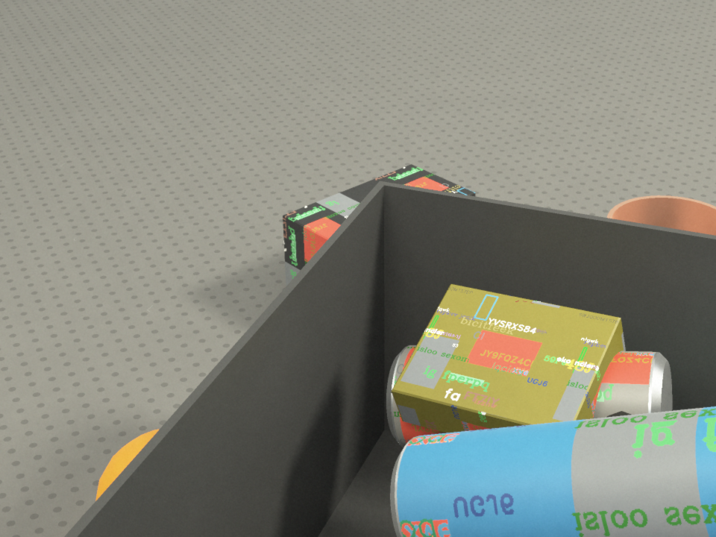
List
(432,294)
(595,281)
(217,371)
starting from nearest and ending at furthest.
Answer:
(217,371)
(595,281)
(432,294)

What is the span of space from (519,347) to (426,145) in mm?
570

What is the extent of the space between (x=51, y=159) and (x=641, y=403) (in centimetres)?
70.8

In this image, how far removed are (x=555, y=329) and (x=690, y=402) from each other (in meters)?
0.121

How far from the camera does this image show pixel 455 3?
1494 millimetres

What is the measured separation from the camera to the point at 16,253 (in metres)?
0.943

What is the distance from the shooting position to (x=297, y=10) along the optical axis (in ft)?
4.842

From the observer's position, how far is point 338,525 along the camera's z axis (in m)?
0.661

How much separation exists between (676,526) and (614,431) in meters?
0.040

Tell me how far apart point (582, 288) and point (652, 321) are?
0.041 meters

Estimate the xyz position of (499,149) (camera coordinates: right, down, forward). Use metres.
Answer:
(0.131, -0.110, 1.105)

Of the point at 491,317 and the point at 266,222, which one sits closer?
the point at 491,317

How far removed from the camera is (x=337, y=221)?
2.724 ft

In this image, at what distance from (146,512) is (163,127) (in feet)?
2.455

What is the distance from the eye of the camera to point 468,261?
0.655m

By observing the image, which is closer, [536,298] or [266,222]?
[536,298]

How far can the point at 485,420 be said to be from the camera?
0.549 m

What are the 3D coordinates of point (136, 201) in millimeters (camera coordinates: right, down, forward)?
(-190, -57, 1020)

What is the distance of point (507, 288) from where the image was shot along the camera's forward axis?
653 mm

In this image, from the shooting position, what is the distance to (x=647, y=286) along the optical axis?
0.620m

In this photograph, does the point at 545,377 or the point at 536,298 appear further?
the point at 536,298

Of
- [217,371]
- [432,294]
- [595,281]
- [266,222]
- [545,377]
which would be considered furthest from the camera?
[266,222]

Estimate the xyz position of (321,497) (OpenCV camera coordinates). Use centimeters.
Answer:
(-2.0, 12.4, 64.6)
